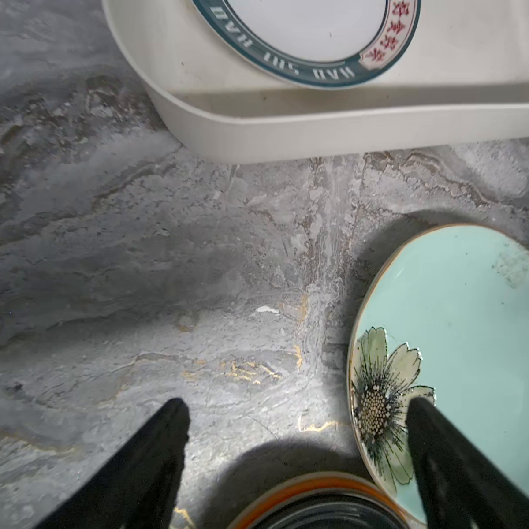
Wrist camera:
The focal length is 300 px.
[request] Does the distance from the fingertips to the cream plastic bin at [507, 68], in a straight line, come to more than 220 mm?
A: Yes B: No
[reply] A: Yes
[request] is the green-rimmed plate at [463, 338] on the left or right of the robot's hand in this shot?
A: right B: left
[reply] A: right
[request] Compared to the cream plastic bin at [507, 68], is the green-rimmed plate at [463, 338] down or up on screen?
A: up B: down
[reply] B: down
